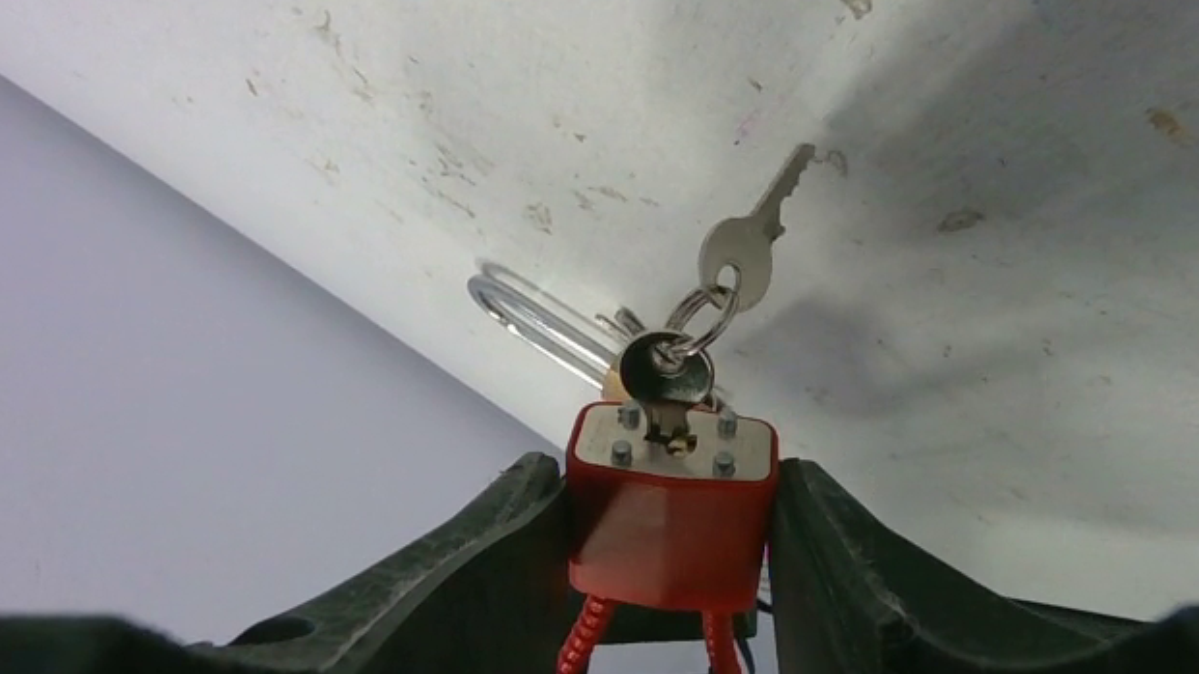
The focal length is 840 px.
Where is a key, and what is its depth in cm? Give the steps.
Location: (665, 391)
Opposite edges: (641, 403), (713, 372)
Size in the image = √((713 − 641)² + (403 − 372)²) = 78 px
Actual size ≈ 1.3 cm
Depth = focal length × actual size ÷ size in the image = 840 × 1.3 ÷ 78 = 14.0 cm
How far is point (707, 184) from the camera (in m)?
0.180
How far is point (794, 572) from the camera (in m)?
0.107
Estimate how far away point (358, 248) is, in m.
0.454
